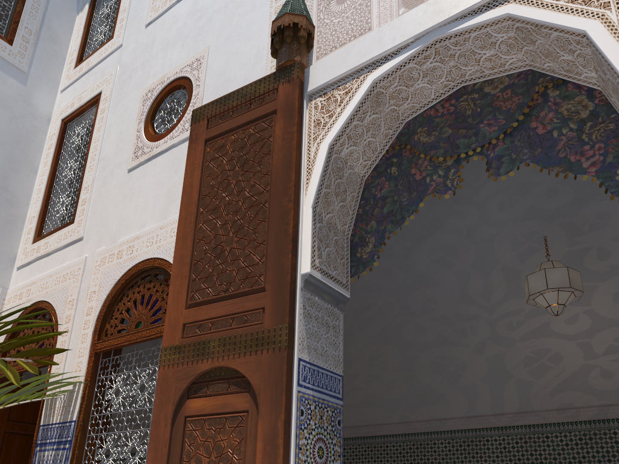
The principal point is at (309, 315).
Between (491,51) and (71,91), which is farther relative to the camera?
(71,91)

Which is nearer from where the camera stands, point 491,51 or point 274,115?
point 491,51

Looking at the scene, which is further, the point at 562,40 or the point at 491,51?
the point at 491,51

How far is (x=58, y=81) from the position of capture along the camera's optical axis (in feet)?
12.7

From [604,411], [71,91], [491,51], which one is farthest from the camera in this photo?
[71,91]

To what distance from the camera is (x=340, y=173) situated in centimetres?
203

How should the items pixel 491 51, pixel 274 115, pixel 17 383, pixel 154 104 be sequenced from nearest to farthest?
pixel 17 383, pixel 491 51, pixel 274 115, pixel 154 104

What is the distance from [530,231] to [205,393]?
294cm

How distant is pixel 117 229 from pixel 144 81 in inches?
38.4

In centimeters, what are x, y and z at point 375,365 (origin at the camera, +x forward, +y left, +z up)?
(426, -53, -40)

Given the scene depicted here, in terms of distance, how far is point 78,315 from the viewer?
2.69m

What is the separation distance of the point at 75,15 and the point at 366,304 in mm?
3229

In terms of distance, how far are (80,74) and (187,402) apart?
2941 millimetres

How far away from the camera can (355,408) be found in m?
4.25

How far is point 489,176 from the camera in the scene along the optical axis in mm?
1848

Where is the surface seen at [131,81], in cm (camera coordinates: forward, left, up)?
(317, 107, 140)

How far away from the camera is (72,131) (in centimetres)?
352

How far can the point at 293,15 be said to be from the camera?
85.8 inches

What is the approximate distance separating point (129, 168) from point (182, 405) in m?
1.56

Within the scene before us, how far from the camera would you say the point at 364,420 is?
13.7 ft

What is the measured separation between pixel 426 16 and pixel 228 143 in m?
0.89

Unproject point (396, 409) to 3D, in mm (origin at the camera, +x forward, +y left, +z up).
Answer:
(4036, -661, -715)

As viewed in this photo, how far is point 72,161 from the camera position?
11.1 feet
